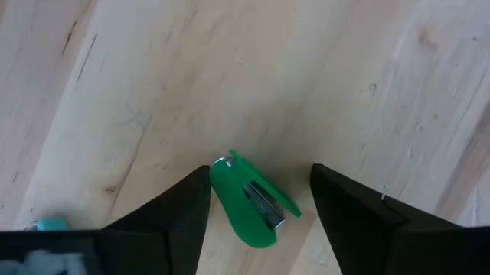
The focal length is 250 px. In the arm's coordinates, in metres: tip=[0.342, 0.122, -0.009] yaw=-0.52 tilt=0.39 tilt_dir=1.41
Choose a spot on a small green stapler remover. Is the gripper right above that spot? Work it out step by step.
Small green stapler remover: pixel (251, 200)
Spot straight below the gripper: (268, 179)
Gap right in the image ≈ -0.006 m
Gap up in the image ≈ -0.006 m
Image right, in the arm's axes = (cos(yaw), sin(yaw)) = (cos(-0.52), sin(-0.52)) = (0.868, -0.497)
Image up, in the arm's axes = (-sin(yaw), cos(yaw)) = (0.497, 0.868)
Move = gap right × image right + gap up × image up = -0.006 × (0.868, -0.497) + (-0.006) × (0.497, 0.868) = (-0.008, -0.002) m
Target = tip + move = (0.342, 0.122) + (-0.008, -0.002) = (0.334, 0.120) m
Distance to move = √((-0.008)² + (-0.002)²) = 0.008 m
Lined up (within 0.02 m)? 0.008 < 0.02, so yes
